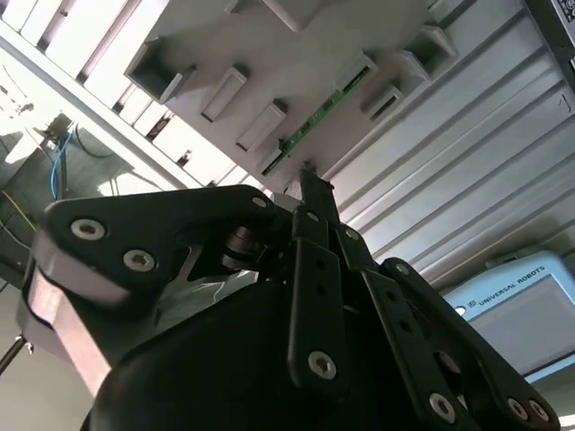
> distance from camera to the spot at <316, 230>, in inches?
5
> The spot at <423, 386> is how far from the camera, in inches?
3
> What depth would a depth sensor at the camera report for the spot at <435, 225>, in inches?
16
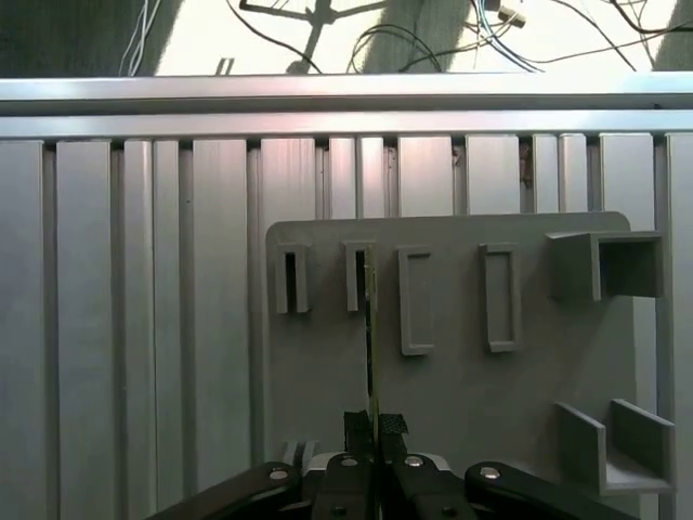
> distance from camera to the spot at <461, 37>, in inches?
43
> The spot at <353, 499> is how far from the camera, in inches?
4
> What depth would a depth sensor at the camera report for the spot at <314, 206>, in inches?
10
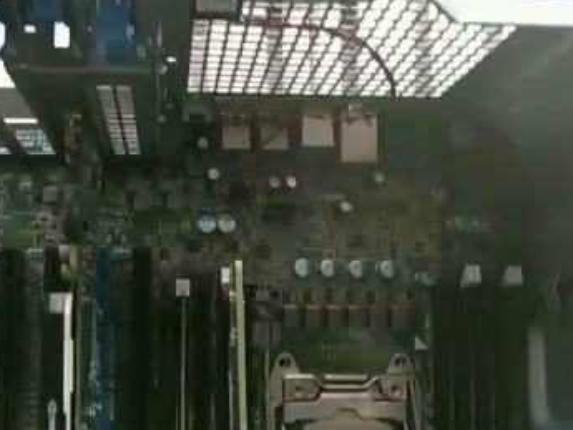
> distance from camera to the spot at <268, 293>, in inches?
13
> The spot at <173, 40> is how far from the camera, in inches?
9
> What depth would a depth sensor at the camera report for the spot at <440, 244>, in inches?
13
